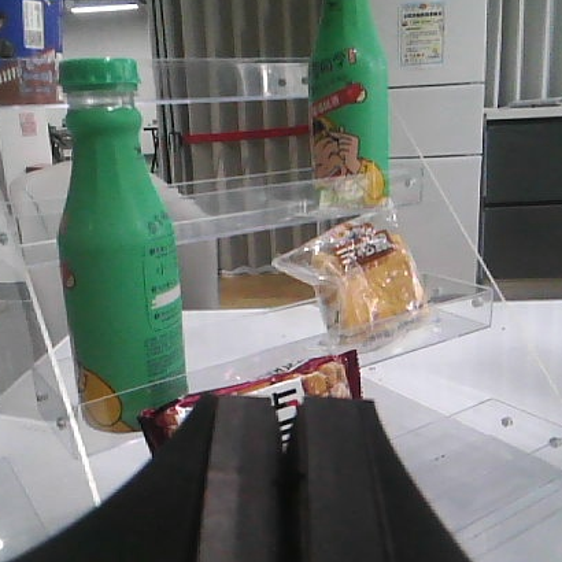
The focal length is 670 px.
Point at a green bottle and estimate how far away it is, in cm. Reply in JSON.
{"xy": [117, 247], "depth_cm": 36.3}
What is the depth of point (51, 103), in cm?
47.4
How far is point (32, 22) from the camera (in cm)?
46.3
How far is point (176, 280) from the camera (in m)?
0.39
